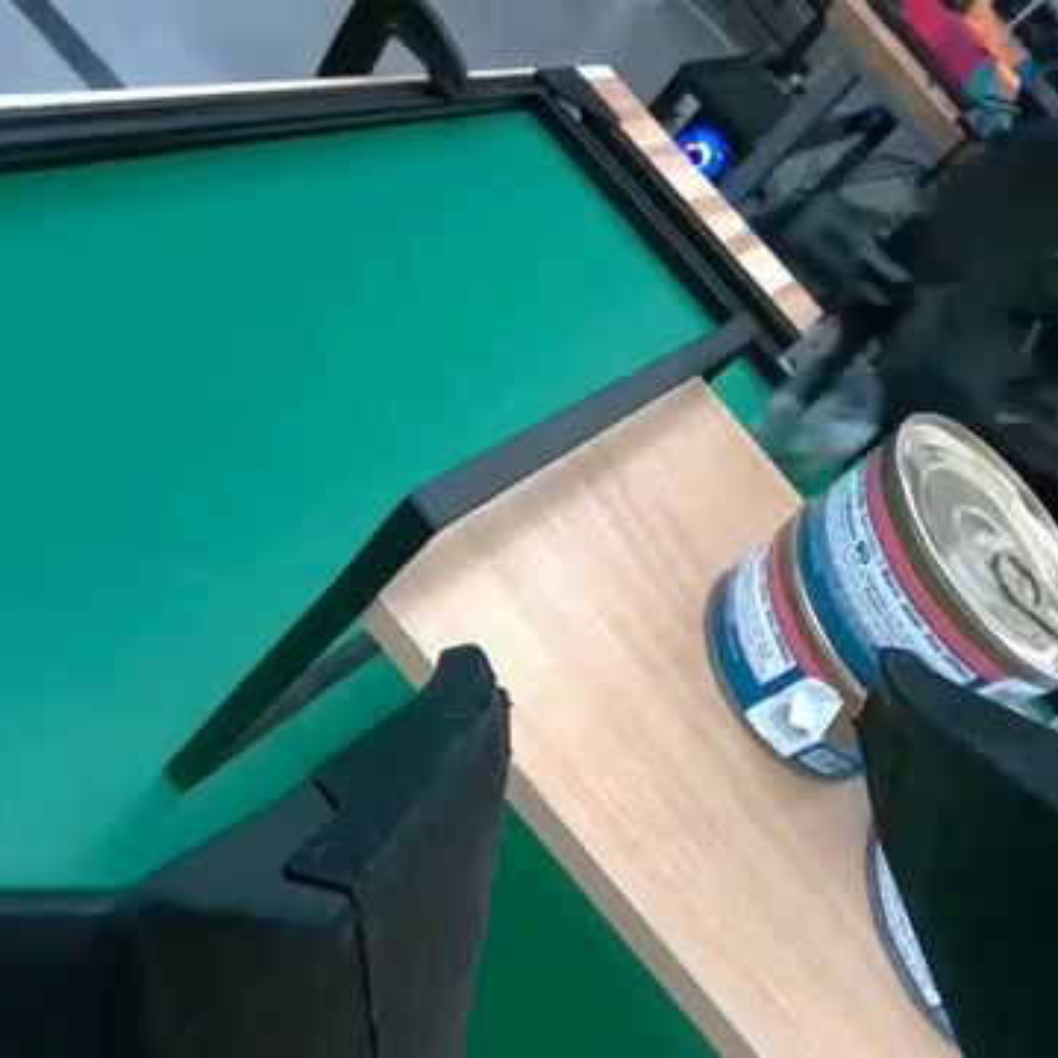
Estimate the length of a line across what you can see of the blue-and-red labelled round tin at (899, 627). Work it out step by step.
True span ≈ 11.5 cm
Opposite edges: (761, 737), (1044, 512)
Apparent span = √((1044 - 761)² + (737 - 512)²) = 362 px
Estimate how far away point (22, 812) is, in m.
0.304
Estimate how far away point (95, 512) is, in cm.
37.4
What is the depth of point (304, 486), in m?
0.442
